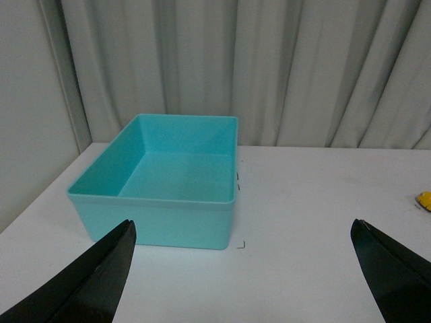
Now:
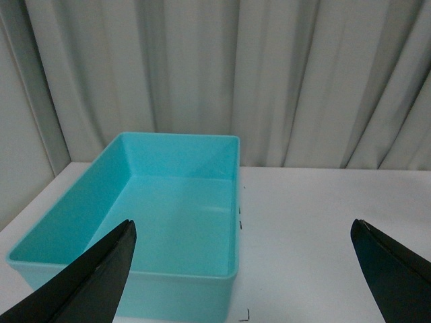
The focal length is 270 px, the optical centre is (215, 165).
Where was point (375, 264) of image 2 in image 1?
on the gripper
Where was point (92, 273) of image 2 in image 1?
on the gripper
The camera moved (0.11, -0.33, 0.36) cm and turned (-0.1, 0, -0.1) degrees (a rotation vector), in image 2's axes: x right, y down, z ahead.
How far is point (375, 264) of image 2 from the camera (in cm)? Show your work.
Same point in image 1: it moves with the camera, so can't triangulate
Depth by eye ≈ 8.7 cm
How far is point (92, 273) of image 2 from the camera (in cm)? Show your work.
Same point in image 1: it moves with the camera, so can't triangulate
Depth by eye ≈ 7.1 cm
